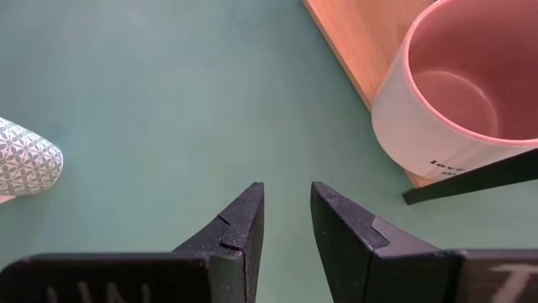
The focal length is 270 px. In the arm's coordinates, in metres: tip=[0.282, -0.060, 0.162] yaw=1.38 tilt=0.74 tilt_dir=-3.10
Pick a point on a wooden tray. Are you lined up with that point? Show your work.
Wooden tray: pixel (363, 25)
Where the gripper would land if lowered straight down: (315, 231)
Gap right in the picture ≈ 0.062 m
Gap up in the picture ≈ 0.191 m
Picture right, in the arm's axes = (cos(yaw), sin(yaw)) = (cos(1.38), sin(1.38)) = (0.190, 0.982)
Picture up, in the arm's axes = (-sin(yaw), cos(yaw)) = (-0.982, 0.190)
Move = gap right × picture right + gap up × picture up = 0.062 × (0.190, 0.982) + 0.191 × (-0.982, 0.190) = (-0.176, 0.097) m
Goal = tip + move = (0.282, -0.060) + (-0.176, 0.097) = (0.106, 0.037) m
Distance to move = √((-0.176)² + 0.097²) = 0.201 m
Lined up (within 0.02 m)? 0.201 ≥ 0.02, so no
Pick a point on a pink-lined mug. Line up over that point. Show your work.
Pink-lined mug: pixel (455, 110)
Where the gripper would land if lowered straight down: (315, 231)
Gap right in the picture ≈ 0.118 m
Gap up in the picture ≈ 0.084 m
Picture right, in the arm's axes = (cos(yaw), sin(yaw)) = (cos(1.38), sin(1.38)) = (0.190, 0.982)
Picture up, in the arm's axes = (-sin(yaw), cos(yaw)) = (-0.982, 0.190)
Move = gap right × picture right + gap up × picture up = 0.118 × (0.190, 0.982) + 0.084 × (-0.982, 0.190) = (-0.060, 0.132) m
Goal = tip + move = (0.282, -0.060) + (-0.060, 0.132) = (0.222, 0.072) m
Distance to move = √((-0.060)² + 0.132²) = 0.145 m
Lined up to begin with (within 0.02 m)? 0.145 ≥ 0.02, so no
